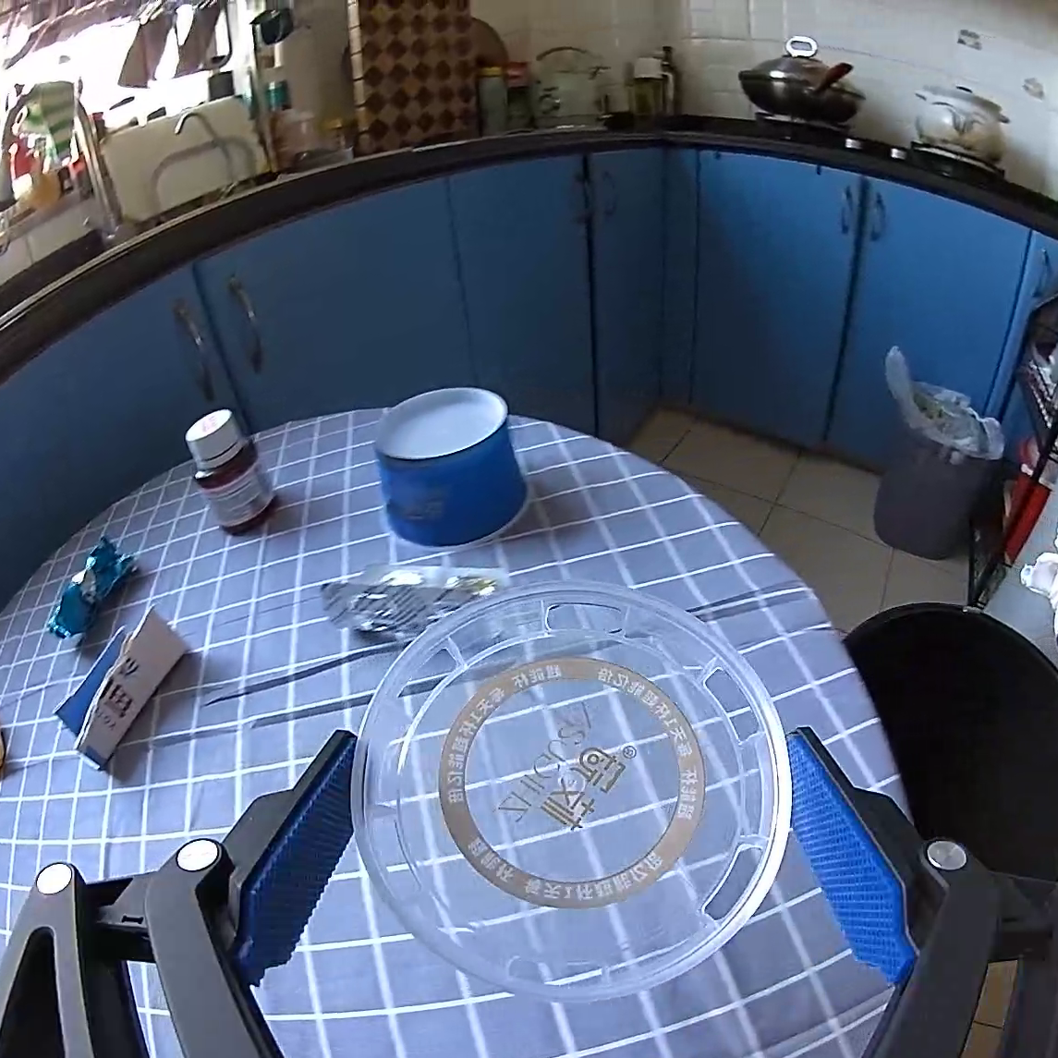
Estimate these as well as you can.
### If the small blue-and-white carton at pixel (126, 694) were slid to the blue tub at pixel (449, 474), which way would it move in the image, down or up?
up

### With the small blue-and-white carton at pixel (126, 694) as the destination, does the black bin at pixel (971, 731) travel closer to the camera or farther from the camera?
closer

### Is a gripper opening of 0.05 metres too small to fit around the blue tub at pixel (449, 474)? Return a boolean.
true

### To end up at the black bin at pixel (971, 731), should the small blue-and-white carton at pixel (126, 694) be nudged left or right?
right

